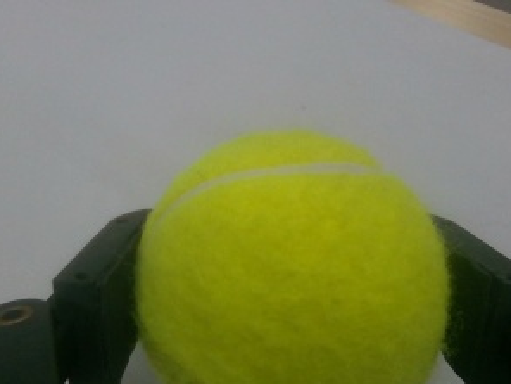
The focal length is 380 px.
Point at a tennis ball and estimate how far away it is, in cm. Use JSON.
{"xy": [292, 275], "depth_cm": 6.3}
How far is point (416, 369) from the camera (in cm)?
7.0
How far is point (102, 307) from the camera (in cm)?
6.5
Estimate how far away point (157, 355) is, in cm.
7.2
